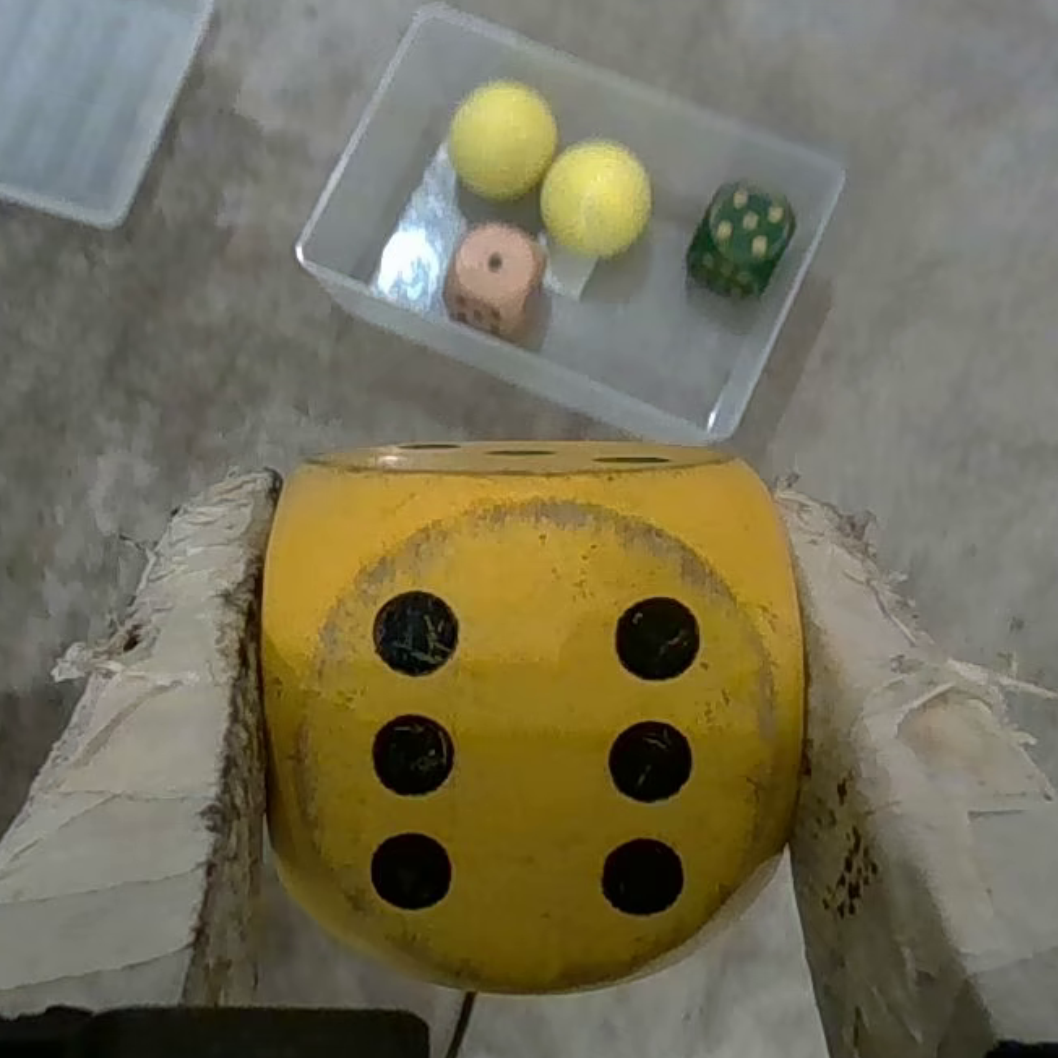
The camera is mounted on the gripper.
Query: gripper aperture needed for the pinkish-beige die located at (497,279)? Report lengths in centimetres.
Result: Approximately 5.4cm
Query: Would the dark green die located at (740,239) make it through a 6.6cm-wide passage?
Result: Yes
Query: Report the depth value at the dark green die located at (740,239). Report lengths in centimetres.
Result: Approximately 59.8cm
